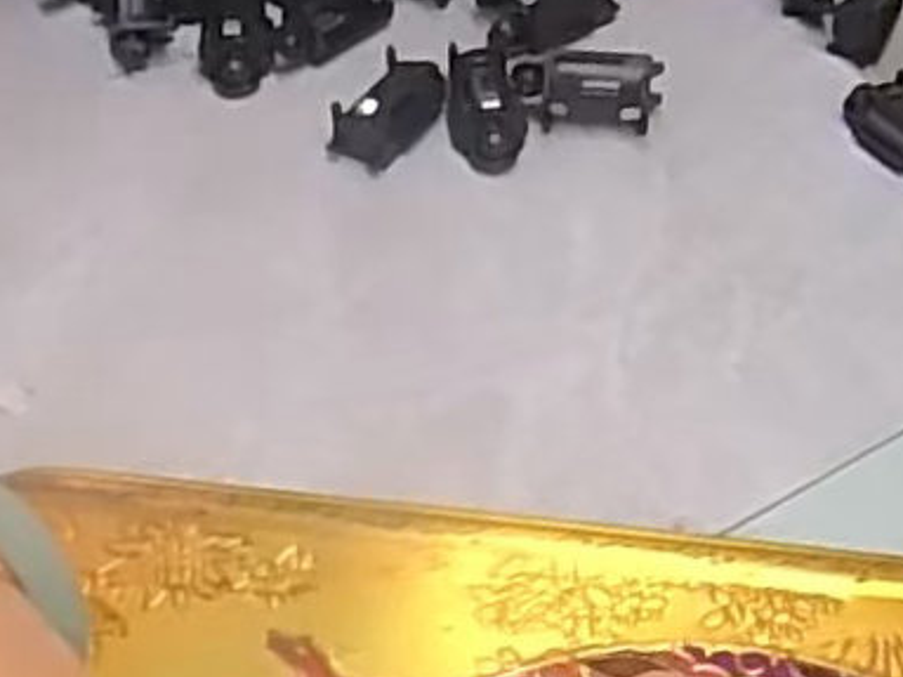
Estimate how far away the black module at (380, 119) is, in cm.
35.0
